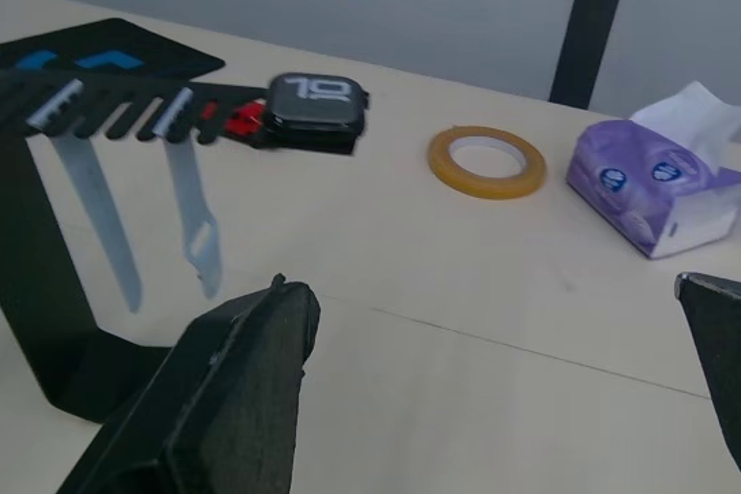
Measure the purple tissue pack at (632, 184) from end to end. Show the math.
Physical size ~ 15.2 cm
Edges: (573, 157), (730, 231)
Size in the image = sqrt((730 - 573)**2 + (231 - 157)**2) = 174 px
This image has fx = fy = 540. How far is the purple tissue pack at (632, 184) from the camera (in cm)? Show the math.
Depth = focal length * physical size / size in the image = 540 * 15.2 / 174 = 47.2 cm
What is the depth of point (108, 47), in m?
0.641
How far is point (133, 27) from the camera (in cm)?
69.8
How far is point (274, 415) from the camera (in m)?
0.078
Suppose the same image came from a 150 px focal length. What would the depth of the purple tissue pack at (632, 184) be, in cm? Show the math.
Depth = focal length * physical size / size in the image = 150 * 15.2 / 174 = 13.1 cm
